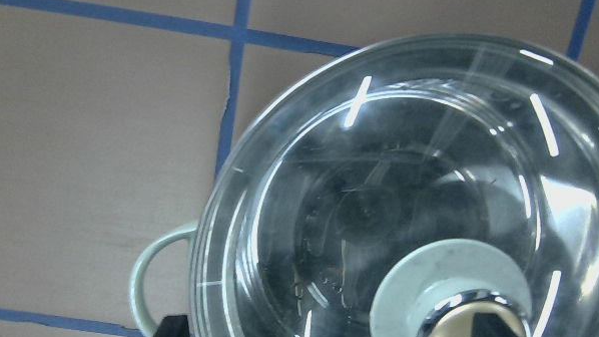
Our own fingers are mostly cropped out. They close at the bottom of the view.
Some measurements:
The remaining forward travel before the fingers are even with the lid is 16 cm.
The lateral and vertical move bringing the gripper in line with the lid is 6 cm right and 5 cm up.
